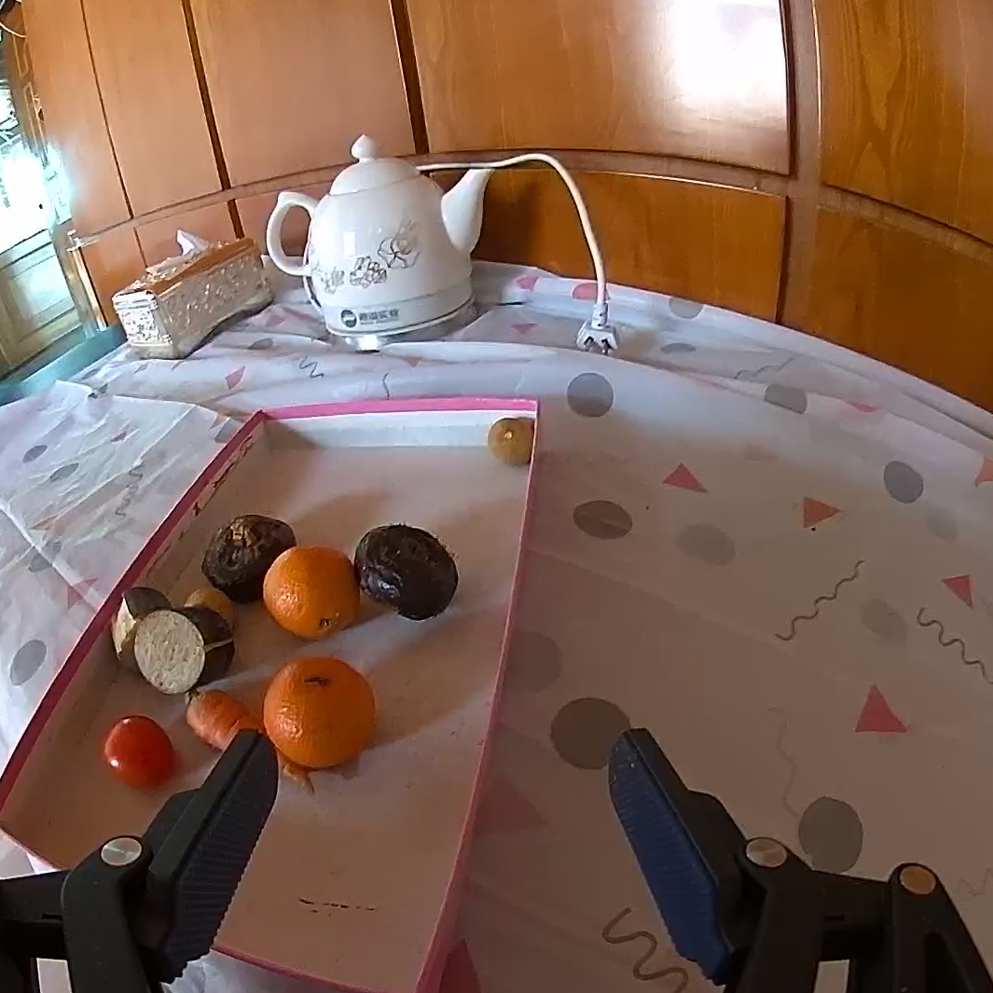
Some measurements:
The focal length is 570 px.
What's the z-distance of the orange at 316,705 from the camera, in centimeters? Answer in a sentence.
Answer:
In this image, the depth of the orange at 316,705 is roughly 18.1 centimeters.
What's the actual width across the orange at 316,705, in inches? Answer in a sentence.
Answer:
To grasp the orange at 316,705, the gripper must open about 1.5 inches.
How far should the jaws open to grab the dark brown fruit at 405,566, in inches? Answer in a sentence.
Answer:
The span of the dark brown fruit at 405,566 from edge to edge is 1.7 inches.
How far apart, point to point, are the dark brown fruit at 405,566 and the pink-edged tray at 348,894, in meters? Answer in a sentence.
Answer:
The distance separating the dark brown fruit at 405,566 and the pink-edged tray at 348,894 is roughly 0.126 meters.
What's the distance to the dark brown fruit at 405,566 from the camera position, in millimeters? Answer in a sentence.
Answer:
Seen from the camera, the dark brown fruit at 405,566 lies at a depth of 229 millimeters.
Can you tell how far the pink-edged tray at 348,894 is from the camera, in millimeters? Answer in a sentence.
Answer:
Measured from the camera, the pink-edged tray at 348,894 is 165 millimeters away.
